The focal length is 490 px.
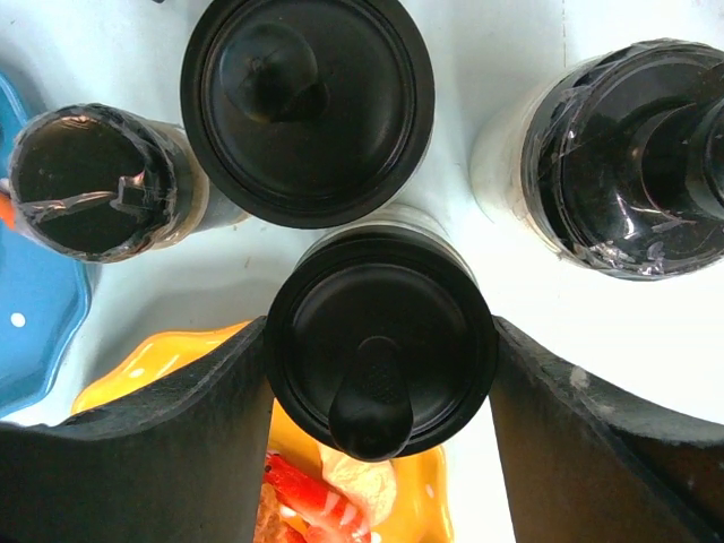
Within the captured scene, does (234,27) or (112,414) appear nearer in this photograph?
(112,414)

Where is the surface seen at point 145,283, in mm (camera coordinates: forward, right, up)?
(244, -106, -6)

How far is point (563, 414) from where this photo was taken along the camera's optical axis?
3.23 inches

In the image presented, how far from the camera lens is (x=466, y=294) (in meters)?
0.122

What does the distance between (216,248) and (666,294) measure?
21.8 cm

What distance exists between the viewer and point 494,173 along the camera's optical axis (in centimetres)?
17.1

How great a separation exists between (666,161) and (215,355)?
0.103 metres

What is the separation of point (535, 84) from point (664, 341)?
0.138 m

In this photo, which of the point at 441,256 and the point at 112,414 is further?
the point at 441,256

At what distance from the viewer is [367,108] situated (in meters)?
0.113

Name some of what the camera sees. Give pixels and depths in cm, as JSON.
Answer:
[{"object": "black-lidded jar", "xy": [382, 338], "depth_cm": 12.1}, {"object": "black-capped white bottle", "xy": [692, 158], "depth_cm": 8.4}]

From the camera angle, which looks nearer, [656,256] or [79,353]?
[656,256]

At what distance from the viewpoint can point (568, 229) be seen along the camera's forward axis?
119mm

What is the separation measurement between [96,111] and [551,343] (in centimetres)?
20.8

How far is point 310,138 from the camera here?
0.116 metres

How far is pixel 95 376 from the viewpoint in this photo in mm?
255

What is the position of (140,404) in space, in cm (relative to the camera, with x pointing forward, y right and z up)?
(8.3, -3.7, -2.2)

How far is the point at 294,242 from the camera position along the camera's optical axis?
23.4 cm
